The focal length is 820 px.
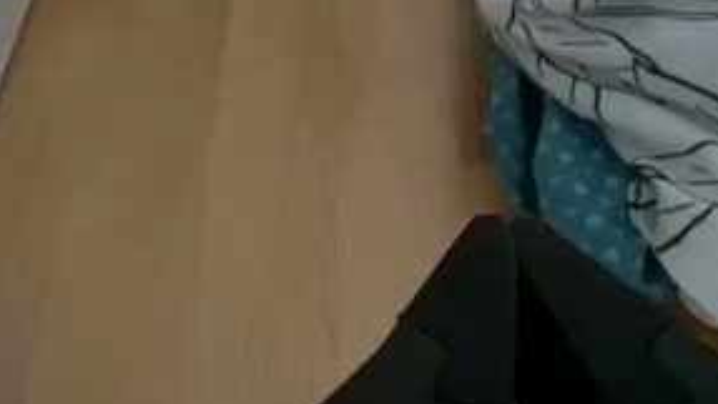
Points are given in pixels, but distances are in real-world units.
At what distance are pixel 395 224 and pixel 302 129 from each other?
0.149 ft

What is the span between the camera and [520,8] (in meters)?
0.239

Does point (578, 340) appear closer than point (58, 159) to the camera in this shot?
Yes

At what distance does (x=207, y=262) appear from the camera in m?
0.236

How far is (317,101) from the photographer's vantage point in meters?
0.266

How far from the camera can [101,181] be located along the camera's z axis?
0.251 meters

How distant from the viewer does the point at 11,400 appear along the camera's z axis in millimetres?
216

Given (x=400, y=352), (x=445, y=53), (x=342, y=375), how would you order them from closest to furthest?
(x=400, y=352) < (x=342, y=375) < (x=445, y=53)

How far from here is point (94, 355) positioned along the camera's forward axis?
0.729 feet

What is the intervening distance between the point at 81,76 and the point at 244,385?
12.1 centimetres

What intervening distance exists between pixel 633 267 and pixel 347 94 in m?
0.106

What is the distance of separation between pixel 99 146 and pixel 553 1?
145 millimetres

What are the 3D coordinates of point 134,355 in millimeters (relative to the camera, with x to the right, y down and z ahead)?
(-57, 39, 222)

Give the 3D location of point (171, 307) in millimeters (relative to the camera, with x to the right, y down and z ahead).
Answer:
(-49, 28, 228)

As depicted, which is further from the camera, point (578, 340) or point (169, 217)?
point (169, 217)

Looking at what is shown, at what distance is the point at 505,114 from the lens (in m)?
0.256

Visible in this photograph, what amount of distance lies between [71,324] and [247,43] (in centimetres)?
10.8

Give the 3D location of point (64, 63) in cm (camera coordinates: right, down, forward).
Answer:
(-9.7, -4.6, 27.7)

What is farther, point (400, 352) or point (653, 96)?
point (653, 96)

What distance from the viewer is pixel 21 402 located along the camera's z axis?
21.6 centimetres

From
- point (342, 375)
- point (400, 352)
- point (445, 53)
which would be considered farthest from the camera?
point (445, 53)

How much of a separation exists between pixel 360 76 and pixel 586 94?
7.8 centimetres

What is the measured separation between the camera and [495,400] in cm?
6.2
